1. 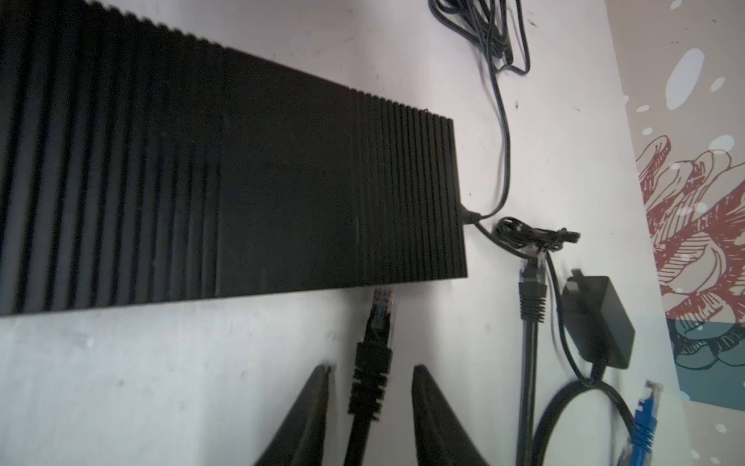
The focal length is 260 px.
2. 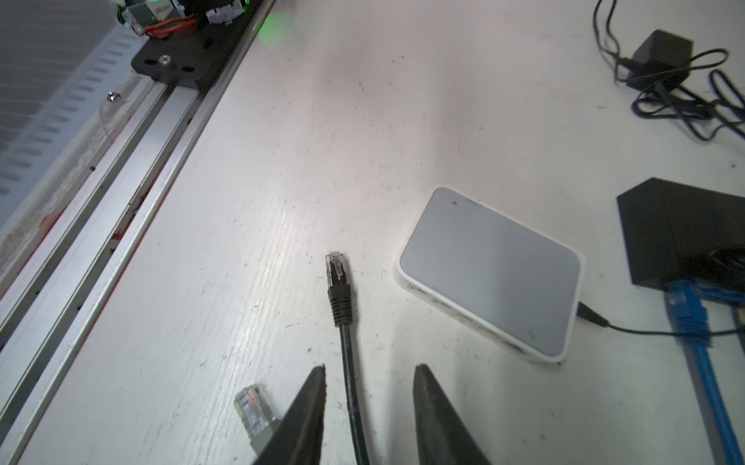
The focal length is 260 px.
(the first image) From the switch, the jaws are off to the right as seen in the photo.
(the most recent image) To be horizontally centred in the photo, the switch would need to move left.
